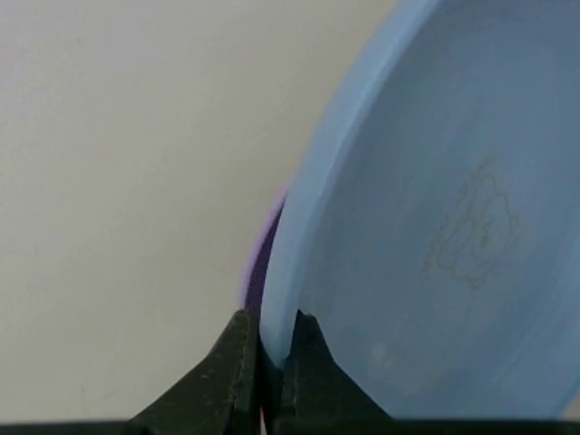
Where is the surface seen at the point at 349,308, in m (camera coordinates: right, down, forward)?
(0.017, 0.026, 0.161)

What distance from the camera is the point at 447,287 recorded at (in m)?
0.193

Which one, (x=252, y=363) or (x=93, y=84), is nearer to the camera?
(x=252, y=363)

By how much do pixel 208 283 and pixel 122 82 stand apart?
0.540 feet

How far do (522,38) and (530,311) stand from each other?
10.7 centimetres

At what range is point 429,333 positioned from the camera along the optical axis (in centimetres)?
19.3

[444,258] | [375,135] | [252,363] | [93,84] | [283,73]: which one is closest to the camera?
[252,363]

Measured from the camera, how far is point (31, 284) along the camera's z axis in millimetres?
372

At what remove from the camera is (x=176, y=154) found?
37.9 cm

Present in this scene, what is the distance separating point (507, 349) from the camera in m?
0.217

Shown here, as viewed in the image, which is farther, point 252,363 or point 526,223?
point 526,223

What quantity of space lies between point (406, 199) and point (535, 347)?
10.2cm

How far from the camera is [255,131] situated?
39.9cm

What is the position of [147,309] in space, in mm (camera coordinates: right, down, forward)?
(-105, 68, 422)

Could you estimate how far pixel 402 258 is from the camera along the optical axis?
172mm

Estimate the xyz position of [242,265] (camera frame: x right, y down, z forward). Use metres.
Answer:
(-0.037, 0.038, 0.447)

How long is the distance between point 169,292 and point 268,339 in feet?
1.056

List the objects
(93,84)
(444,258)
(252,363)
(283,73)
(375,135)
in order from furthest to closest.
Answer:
1. (283,73)
2. (93,84)
3. (444,258)
4. (375,135)
5. (252,363)

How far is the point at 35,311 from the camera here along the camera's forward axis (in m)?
0.381

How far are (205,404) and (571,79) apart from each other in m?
0.162

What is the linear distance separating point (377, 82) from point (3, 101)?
0.895 ft

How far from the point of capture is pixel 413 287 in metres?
0.181

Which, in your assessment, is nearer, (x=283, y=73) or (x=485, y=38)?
(x=485, y=38)
